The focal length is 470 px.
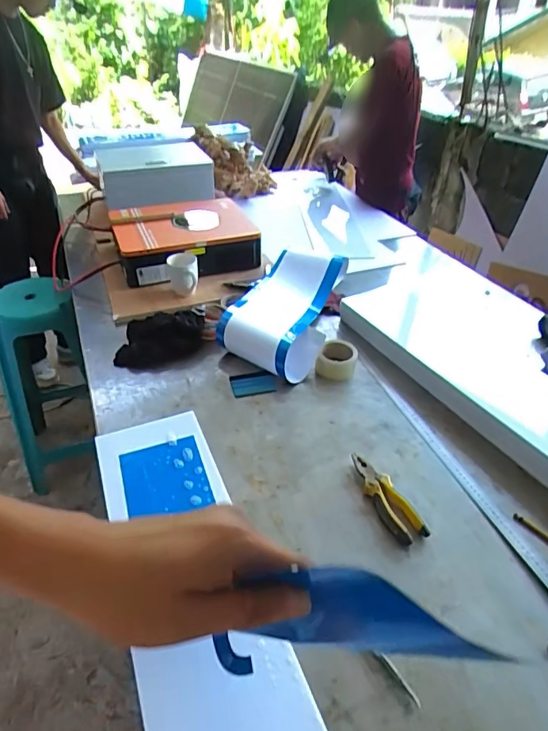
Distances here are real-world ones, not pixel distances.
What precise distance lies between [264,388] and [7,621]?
104.3 centimetres

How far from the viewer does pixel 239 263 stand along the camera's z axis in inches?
56.32

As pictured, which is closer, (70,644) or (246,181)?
(70,644)

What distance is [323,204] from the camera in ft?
6.919

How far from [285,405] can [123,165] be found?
1.203m

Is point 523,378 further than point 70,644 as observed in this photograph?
Yes

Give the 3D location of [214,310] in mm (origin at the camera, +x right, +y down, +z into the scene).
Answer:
(-158, -146, 1247)

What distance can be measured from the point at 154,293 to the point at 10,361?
521mm

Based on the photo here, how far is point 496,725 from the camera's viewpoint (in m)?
0.577

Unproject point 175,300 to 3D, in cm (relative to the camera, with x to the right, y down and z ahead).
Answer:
(-27.8, -18.2, 132.8)

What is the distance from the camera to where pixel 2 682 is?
1.235m

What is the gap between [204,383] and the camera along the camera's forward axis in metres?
1.068

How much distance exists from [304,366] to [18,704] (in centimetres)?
113.5

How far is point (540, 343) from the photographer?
1.207m

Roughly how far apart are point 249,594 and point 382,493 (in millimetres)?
615

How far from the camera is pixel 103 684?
1.252 meters

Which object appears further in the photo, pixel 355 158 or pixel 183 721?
pixel 355 158

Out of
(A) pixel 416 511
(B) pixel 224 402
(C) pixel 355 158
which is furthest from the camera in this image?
(C) pixel 355 158

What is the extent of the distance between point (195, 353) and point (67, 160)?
127.7 cm

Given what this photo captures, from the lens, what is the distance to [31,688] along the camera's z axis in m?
1.235

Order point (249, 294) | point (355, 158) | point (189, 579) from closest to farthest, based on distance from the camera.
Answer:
point (189, 579), point (249, 294), point (355, 158)

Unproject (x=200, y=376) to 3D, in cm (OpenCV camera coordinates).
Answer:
(-17.4, 2.5, 112.2)

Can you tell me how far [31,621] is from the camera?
52.61 inches
